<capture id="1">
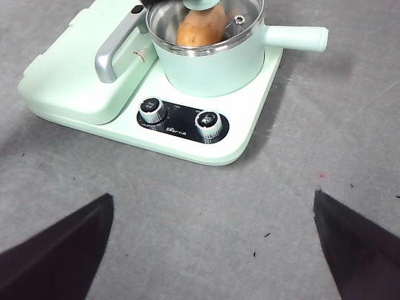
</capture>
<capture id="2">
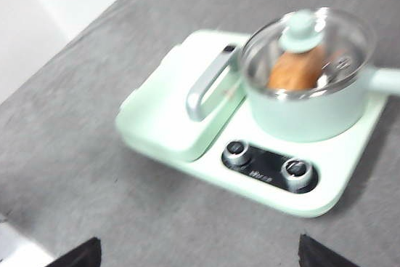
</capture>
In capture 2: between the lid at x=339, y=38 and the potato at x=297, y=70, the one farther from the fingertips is the lid.
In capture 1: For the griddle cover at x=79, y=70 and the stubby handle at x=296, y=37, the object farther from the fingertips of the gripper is the griddle cover.
